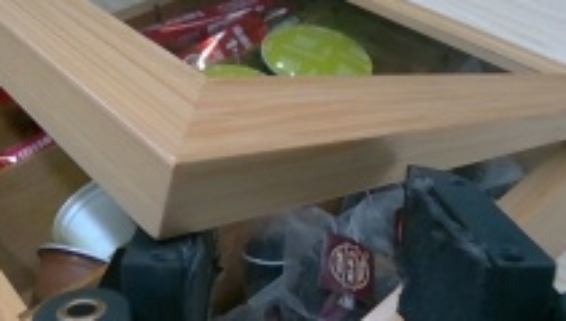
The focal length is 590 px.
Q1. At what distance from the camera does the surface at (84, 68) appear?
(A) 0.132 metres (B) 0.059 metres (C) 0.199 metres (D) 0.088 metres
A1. D

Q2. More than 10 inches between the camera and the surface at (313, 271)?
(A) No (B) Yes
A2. A

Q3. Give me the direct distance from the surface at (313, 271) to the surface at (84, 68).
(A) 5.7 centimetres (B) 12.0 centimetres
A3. B

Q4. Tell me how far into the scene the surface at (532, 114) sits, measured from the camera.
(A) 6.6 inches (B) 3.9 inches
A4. A

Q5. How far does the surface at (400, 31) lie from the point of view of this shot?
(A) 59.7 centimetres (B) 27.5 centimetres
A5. B

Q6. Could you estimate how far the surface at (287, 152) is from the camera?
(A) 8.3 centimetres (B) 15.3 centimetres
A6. A

